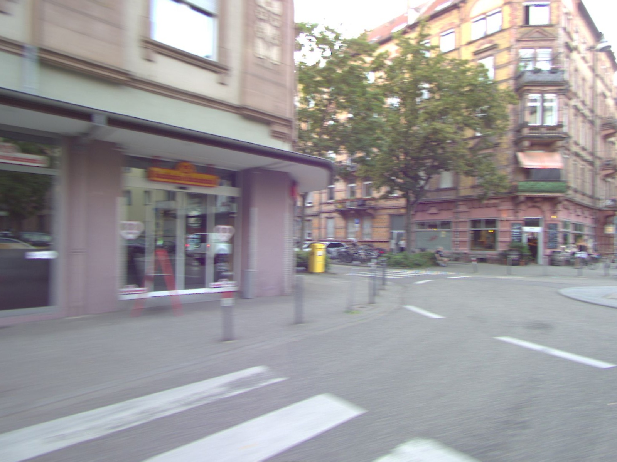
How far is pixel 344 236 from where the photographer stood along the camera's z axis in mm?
36517

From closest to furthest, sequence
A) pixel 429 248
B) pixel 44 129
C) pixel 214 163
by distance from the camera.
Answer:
pixel 44 129, pixel 214 163, pixel 429 248

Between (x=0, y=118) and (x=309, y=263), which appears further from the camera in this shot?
(x=309, y=263)

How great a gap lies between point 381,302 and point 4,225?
15292 mm

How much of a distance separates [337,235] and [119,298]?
30720 millimetres

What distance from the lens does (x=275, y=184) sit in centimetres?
924

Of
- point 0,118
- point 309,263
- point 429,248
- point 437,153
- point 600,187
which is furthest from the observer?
point 600,187

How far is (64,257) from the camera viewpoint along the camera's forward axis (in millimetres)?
6174

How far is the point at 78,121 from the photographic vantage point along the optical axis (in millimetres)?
5699

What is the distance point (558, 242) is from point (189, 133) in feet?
97.4

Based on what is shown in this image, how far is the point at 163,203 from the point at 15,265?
11983 millimetres

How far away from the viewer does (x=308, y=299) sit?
8.52 meters

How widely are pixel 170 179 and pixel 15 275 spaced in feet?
11.0

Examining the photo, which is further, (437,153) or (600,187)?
(600,187)

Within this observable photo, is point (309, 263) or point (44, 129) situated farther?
point (309, 263)

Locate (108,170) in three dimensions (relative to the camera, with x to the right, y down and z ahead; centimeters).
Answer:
(-358, -104, 665)

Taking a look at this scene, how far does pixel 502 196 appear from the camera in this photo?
26304mm

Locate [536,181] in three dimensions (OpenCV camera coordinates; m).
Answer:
(14.80, -3.10, 25.26)

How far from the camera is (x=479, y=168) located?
2234 centimetres

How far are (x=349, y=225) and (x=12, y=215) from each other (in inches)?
1052

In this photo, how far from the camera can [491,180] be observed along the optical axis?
22.5 meters

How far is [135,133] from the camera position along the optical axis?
20.9 feet

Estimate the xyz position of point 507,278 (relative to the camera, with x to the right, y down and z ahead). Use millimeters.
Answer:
(7485, 1725, 14599)
